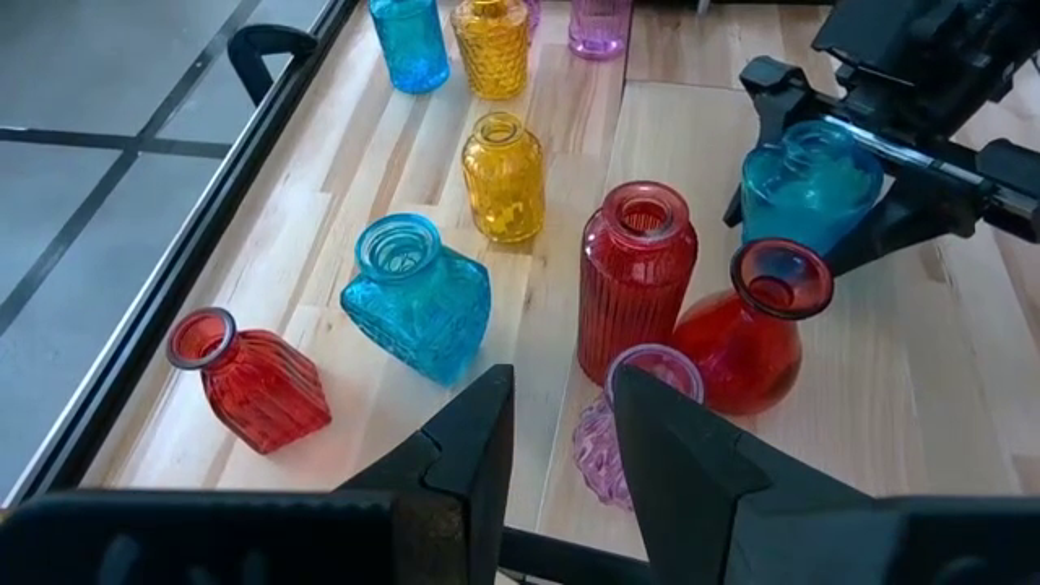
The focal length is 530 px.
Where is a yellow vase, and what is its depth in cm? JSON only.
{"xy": [504, 169], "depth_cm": 37.2}
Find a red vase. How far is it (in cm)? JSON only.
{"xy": [262, 382], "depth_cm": 30.7}
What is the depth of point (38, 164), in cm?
183.7
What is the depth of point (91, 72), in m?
2.13
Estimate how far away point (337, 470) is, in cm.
34.4
